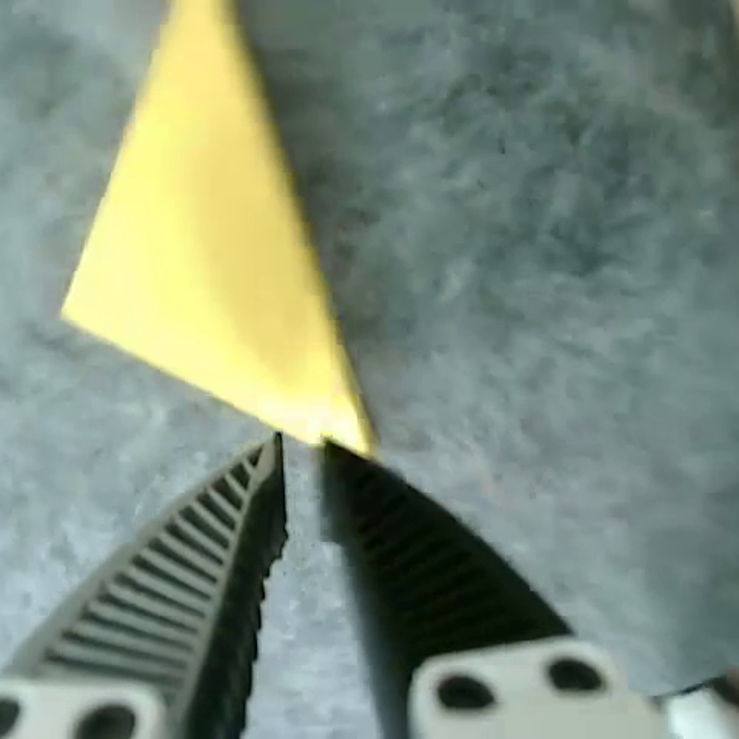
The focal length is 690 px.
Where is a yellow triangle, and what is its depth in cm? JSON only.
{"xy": [197, 276], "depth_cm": 13.3}
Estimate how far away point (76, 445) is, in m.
0.150
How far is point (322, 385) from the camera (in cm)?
14.1
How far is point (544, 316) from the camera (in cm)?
13.1
